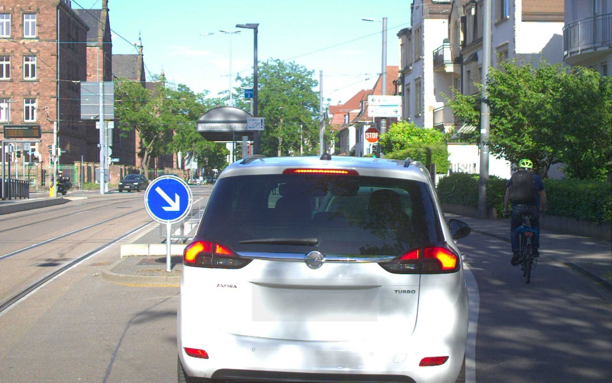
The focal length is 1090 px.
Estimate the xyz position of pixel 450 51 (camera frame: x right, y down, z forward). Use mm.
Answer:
(8688, -8022, 64775)

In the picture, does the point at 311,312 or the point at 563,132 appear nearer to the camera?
the point at 311,312

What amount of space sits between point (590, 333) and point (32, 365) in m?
5.51

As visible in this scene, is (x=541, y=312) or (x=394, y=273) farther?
(x=541, y=312)

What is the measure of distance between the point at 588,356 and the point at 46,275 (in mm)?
9002

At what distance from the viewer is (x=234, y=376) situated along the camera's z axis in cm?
625

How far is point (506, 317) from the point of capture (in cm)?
1200

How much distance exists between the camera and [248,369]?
20.4 ft

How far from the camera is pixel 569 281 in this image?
16156 mm

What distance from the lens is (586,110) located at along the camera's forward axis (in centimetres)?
2969

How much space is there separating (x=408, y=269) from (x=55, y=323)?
19.0ft

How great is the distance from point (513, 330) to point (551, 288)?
13.6 feet

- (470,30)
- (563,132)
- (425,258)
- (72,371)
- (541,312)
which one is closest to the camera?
(425,258)

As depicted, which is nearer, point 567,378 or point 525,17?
point 567,378

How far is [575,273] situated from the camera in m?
17.5

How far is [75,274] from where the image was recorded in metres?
16.0

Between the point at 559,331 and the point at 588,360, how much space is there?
5.31ft

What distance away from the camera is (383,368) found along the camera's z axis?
6.14 m

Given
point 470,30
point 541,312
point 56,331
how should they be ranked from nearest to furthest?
point 56,331
point 541,312
point 470,30

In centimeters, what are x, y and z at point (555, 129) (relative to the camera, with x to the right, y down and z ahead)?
(682, -158, 2963)

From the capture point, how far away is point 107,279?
603 inches

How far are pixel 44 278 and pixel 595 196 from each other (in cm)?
1408

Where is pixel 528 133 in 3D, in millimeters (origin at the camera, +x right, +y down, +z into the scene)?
(7068, -1679, 34419)
